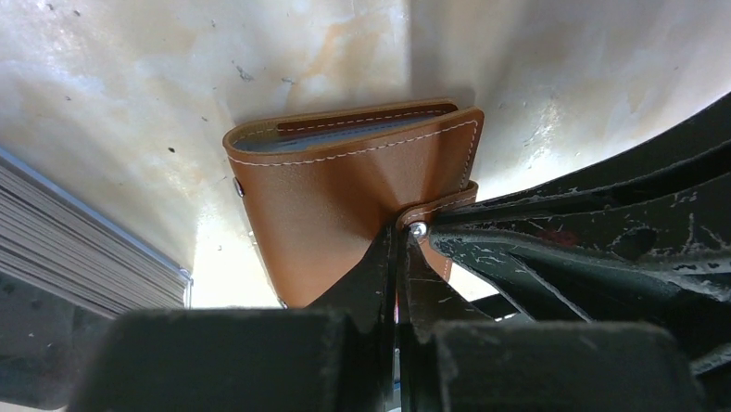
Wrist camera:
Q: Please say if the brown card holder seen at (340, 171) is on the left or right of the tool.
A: left
